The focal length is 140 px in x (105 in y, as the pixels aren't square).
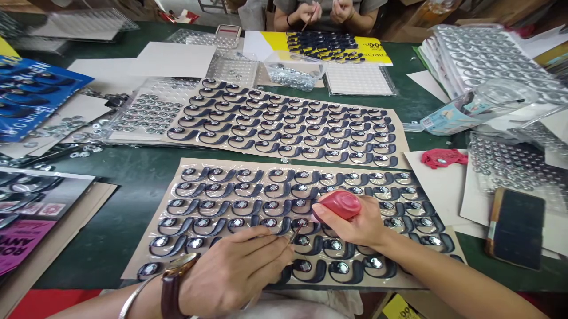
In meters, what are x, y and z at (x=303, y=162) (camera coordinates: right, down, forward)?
(0.031, 0.015, 0.315)

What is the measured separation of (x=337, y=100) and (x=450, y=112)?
0.859 ft

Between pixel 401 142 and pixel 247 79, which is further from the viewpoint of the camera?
pixel 247 79

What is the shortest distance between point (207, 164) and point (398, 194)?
1.339 ft

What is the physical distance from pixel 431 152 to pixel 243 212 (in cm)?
44.2

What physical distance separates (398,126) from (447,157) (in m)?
0.138

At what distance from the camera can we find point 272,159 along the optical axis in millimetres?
306

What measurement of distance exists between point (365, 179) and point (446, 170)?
0.191 m

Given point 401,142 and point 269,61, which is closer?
point 401,142

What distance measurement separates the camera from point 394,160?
0.317 meters

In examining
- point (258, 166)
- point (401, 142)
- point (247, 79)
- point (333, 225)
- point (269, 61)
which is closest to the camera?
point (333, 225)

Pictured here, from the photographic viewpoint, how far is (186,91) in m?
0.341

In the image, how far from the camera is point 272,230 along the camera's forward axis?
0.243 meters

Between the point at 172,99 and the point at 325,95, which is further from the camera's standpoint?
the point at 325,95

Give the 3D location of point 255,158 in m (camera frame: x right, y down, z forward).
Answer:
(-0.075, 0.003, 0.306)

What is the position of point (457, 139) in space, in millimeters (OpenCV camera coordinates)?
(440, -64, 363)

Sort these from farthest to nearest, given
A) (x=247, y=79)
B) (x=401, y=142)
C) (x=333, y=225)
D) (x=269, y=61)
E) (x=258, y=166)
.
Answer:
(x=269, y=61), (x=247, y=79), (x=401, y=142), (x=258, y=166), (x=333, y=225)

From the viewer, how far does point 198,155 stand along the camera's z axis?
11.87 inches

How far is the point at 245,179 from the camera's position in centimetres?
28.4

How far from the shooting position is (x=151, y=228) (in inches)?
9.28

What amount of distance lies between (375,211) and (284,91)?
448 mm

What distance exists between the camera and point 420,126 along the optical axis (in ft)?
1.242

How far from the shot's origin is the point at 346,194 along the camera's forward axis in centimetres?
17.4
